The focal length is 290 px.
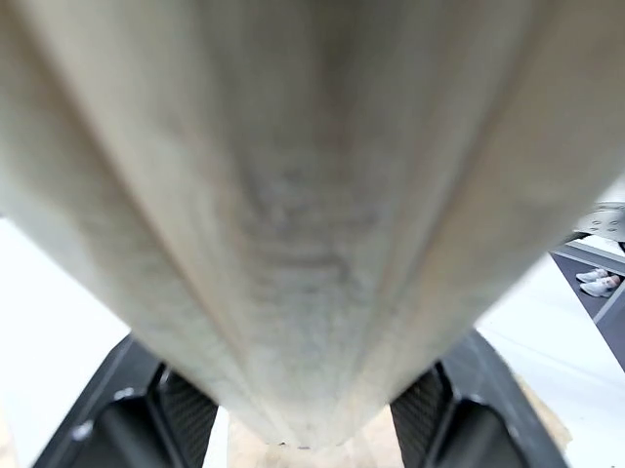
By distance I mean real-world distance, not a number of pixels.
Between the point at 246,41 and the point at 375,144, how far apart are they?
0.017 m

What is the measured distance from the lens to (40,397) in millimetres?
191

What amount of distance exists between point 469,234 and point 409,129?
0.017m

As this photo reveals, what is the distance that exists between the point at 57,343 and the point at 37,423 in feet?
0.218

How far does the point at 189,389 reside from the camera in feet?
0.207

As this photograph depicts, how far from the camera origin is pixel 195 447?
0.067 meters

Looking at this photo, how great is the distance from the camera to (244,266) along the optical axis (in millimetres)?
43

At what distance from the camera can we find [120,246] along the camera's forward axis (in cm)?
4.1

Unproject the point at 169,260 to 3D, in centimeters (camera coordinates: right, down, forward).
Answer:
(-2.1, 0.2, 4.3)

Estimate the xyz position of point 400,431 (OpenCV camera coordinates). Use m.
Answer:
(0.021, 0.043, 0.071)

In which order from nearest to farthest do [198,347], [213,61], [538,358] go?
[213,61] → [198,347] → [538,358]

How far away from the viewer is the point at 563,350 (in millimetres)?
349

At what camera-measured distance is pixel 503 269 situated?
0.044 m

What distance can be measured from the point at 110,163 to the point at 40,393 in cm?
24.4

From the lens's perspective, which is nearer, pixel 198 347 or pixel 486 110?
pixel 486 110

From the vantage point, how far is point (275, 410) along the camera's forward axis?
7.1 cm

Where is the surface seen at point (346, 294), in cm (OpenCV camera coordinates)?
(0.5, 0.7, 4.6)

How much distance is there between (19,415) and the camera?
0.584ft

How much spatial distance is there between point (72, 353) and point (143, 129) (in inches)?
10.44

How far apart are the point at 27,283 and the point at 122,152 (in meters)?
0.341

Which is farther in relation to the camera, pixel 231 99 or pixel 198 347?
pixel 198 347

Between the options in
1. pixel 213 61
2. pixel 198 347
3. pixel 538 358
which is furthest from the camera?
pixel 538 358

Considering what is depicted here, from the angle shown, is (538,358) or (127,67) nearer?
(127,67)
